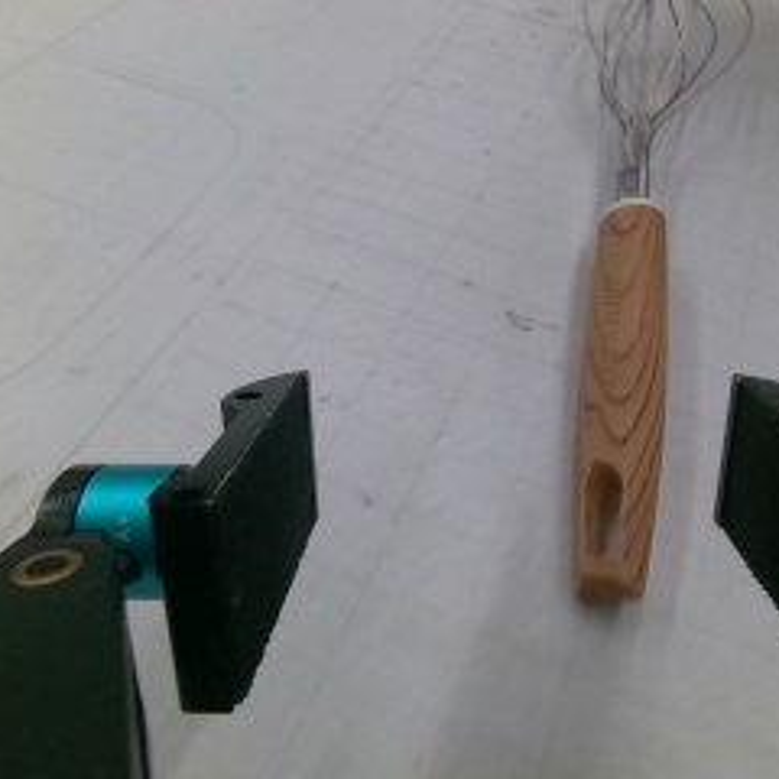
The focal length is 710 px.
> If a depth image from this camera shows near things brighter, would the wooden handle near [621, 430] appear brighter than the whisk near [663, 56]?
yes
> If you read the image row by row starting at the bottom edge, which of the wooden handle near [621, 430] or the whisk near [663, 56] comes up first?
the wooden handle
> Would the whisk near [663, 56] lead if the wooden handle near [621, 430] and the whisk near [663, 56] got reeled in toward the camera together?
no
> Pushing the whisk near [663, 56] leftward: does that bring it nearer the image centre?
yes
